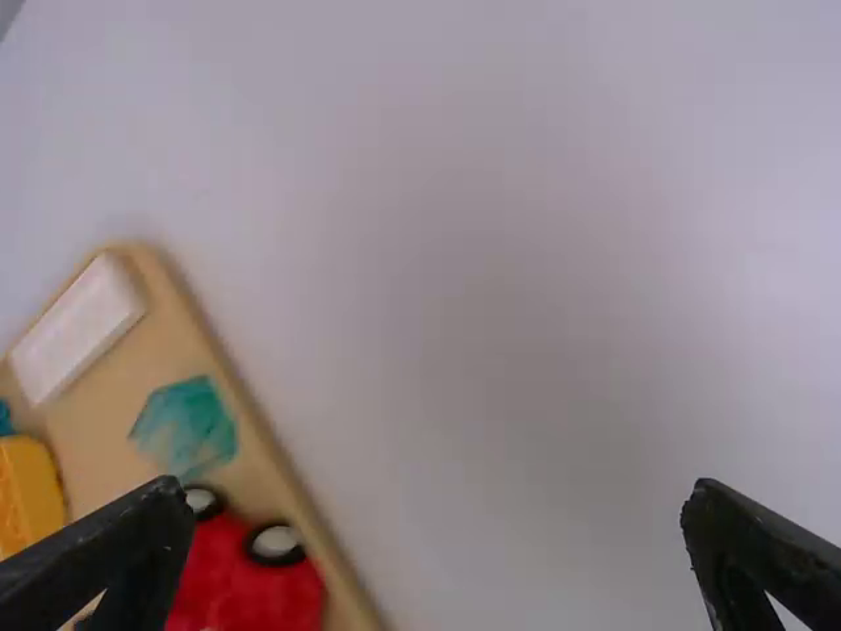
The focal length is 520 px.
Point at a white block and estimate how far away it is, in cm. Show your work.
Position in the image: (79, 329)
Edge pixels: (49, 308), (98, 357)
Size in pixels = √((98 − 49)² + (357 − 308)²) = 69 px
True size ≈ 3.5 cm
Depth = focal length × true size ÷ size in pixels = 520 × 3.5 ÷ 69 = 26.4 cm
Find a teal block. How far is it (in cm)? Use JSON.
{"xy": [187, 423], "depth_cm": 20.9}
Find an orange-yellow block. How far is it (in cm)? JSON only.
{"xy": [29, 493], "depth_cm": 27.3}
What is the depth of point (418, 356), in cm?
19.3
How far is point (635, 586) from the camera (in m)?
0.175
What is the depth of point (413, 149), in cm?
18.3
